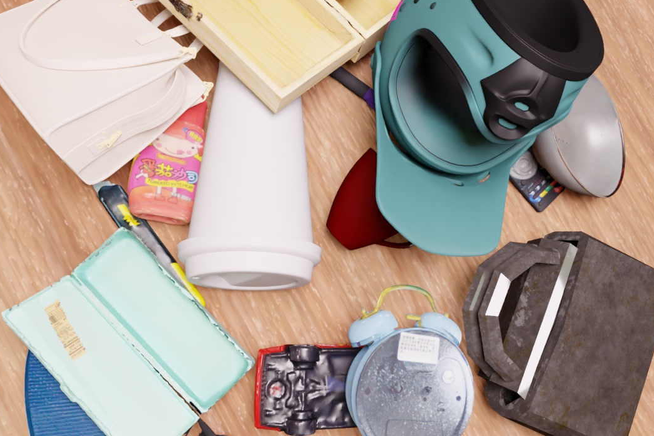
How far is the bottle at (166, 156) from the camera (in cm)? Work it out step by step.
Opposite edges: (204, 100), (181, 225)
Actual span across the view ≈ 12.7 cm
Span in pixels = √((204 − 181)² + (225 − 100)²) = 127 px
Focal length ≈ 570 px
Distance from the camera = focal length × actual span ÷ span in pixels = 570 × 12.7 ÷ 127 = 57.0 cm
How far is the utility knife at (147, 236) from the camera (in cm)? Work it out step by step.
Opposite edges: (110, 182), (202, 305)
Actual span across the view ≈ 15.4 cm
Span in pixels = √((202 − 110)² + (305 − 182)²) = 154 px
Distance from the camera = focal length × actual span ÷ span in pixels = 570 × 15.4 ÷ 154 = 57.0 cm
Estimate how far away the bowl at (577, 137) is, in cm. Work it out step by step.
Opposite edges: (608, 93), (543, 167)
Actual span across the view ≈ 11.0 cm
Span in pixels = √((608 − 543)² + (167 − 93)²) = 98 px
Distance from the camera = focal length × actual span ÷ span in pixels = 570 × 11.0 ÷ 98 = 64.0 cm
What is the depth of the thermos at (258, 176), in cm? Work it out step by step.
Opposite edges: (297, 98), (254, 290)
Actual span across the view ≈ 19.2 cm
Span in pixels = √((297 − 254)² + (290 − 98)²) = 197 px
Distance from the camera = focal length × actual span ÷ span in pixels = 570 × 19.2 ÷ 197 = 55.6 cm
